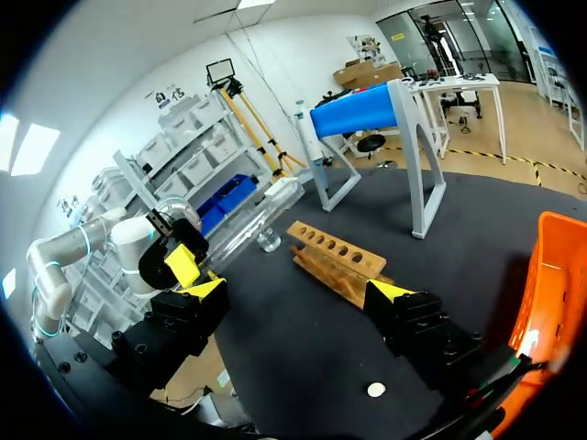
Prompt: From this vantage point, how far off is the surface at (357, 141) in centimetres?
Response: 225 centimetres

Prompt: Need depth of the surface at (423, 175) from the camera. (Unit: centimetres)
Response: 43 centimetres

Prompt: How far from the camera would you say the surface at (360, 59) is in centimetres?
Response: 294 centimetres

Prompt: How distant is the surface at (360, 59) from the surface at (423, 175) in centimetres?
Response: 415 centimetres

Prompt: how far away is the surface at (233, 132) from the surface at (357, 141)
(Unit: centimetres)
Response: 153 centimetres

